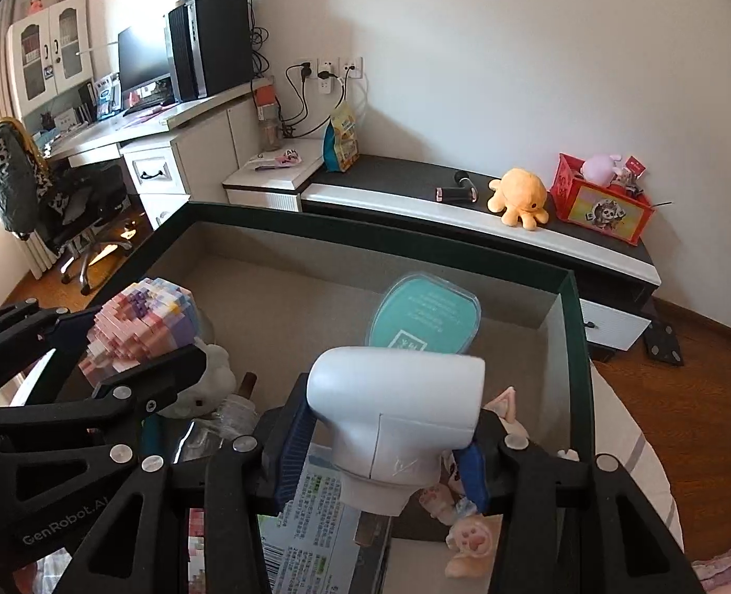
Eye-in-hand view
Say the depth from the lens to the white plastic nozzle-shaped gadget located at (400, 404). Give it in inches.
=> The estimated depth of the white plastic nozzle-shaped gadget located at (400, 404) from the camera is 3.3 inches.
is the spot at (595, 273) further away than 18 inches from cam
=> yes
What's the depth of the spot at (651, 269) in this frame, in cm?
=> Measured from the camera, the spot at (651, 269) is 72.8 centimetres away.
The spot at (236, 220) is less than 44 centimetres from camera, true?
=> yes
